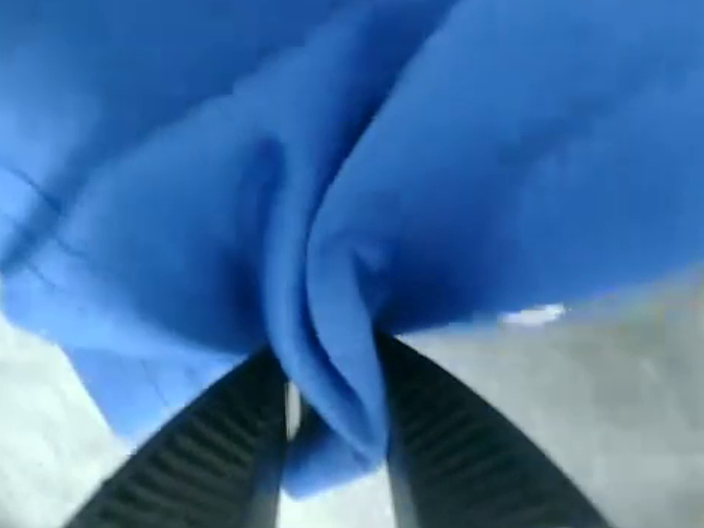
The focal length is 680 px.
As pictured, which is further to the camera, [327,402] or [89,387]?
[89,387]

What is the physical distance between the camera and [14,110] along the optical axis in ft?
0.34

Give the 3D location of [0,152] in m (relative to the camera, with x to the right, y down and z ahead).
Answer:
(-0.054, -0.017, 0.105)

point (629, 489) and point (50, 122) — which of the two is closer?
point (50, 122)

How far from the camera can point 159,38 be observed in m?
0.10

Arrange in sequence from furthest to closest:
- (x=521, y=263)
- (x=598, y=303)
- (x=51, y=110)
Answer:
(x=598, y=303) → (x=521, y=263) → (x=51, y=110)

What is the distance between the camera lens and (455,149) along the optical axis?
11.4 cm

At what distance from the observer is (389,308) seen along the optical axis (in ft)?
0.42

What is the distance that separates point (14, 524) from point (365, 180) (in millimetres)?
130

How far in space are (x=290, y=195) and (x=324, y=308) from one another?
0.02 metres

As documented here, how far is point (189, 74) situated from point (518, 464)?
0.07 meters

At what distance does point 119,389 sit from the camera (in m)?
0.14

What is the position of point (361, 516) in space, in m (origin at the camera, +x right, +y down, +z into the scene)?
(0.003, 0.069, 0.188)

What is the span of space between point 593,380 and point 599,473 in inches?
1.63

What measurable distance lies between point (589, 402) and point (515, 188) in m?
0.07

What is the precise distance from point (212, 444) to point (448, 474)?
3.4cm

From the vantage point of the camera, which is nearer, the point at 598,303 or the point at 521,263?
the point at 521,263

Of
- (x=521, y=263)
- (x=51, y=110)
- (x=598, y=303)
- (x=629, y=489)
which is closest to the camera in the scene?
(x=51, y=110)

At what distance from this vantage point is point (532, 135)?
0.11 metres

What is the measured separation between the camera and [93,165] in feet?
0.36

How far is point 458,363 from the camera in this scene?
15.5 cm

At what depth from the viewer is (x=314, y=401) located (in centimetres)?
12.0

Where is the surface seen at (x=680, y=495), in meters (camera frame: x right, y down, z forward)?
(0.098, 0.069, 0.203)
